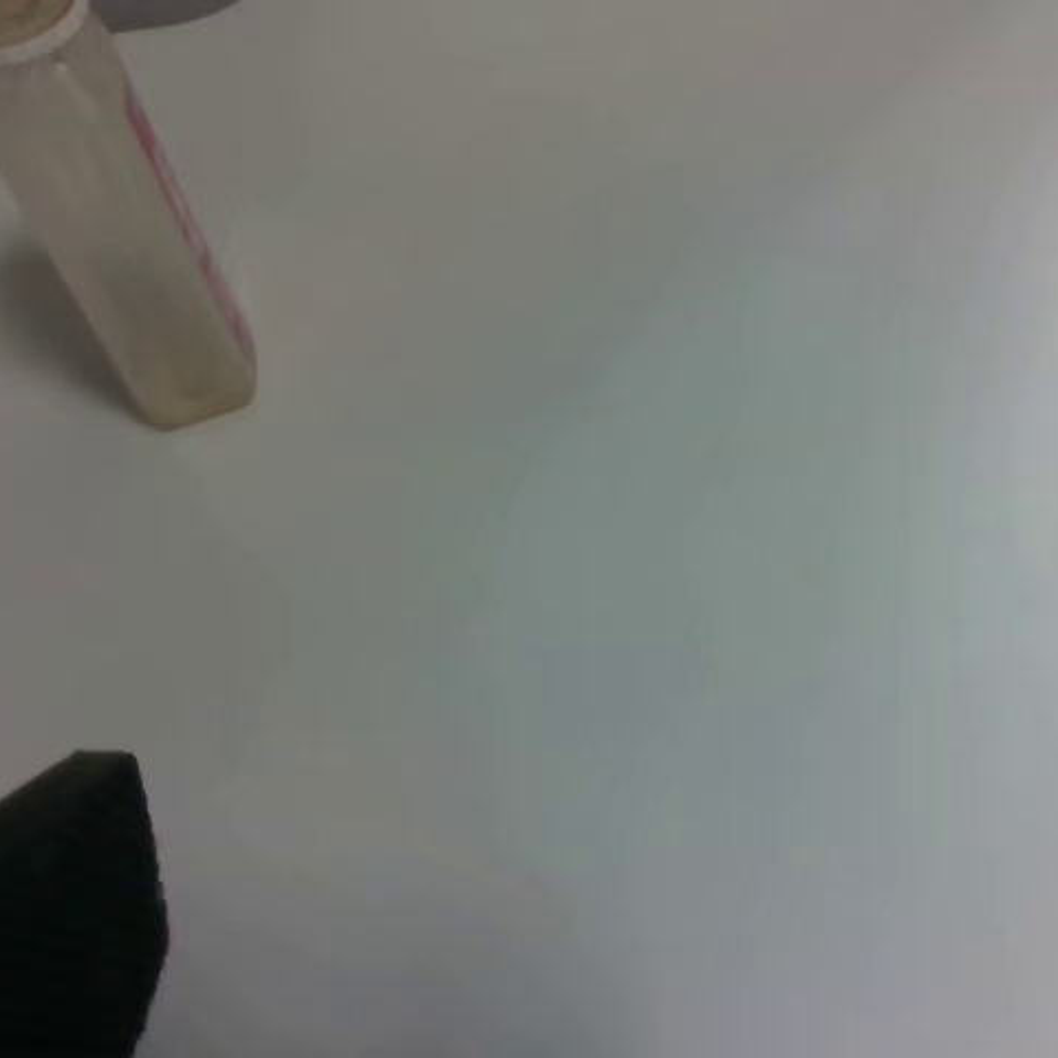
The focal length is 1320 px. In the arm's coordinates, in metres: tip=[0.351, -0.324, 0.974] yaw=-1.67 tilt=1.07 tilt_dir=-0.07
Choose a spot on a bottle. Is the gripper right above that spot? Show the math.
Bottle: pixel (144, 265)
Spot straight below the gripper: below the picture
Offset right in the picture: about -0.164 m
Offset up in the picture: about 0.252 m
Picture right, in the arm's axes = (cos(yaw), sin(yaw)) = (cos(-1.67), sin(-1.67)) = (-0.099, -0.995)
Picture up, in the arm's axes = (-sin(yaw), cos(yaw)) = (0.995, -0.099)
Move = offset right * picture right + offset up * picture up = -0.164 * (-0.099, -0.995) + 0.252 * (0.995, -0.099) = (0.267, 0.138) m
Target = tip + move = (0.351, -0.324) + (0.267, 0.138) = (0.618, -0.186) m
Distance to move = sqrt(0.267^2 + 0.138^2) = 0.301 m
Lined up (within 0.02 m)? 0.301 >= 0.02, so no
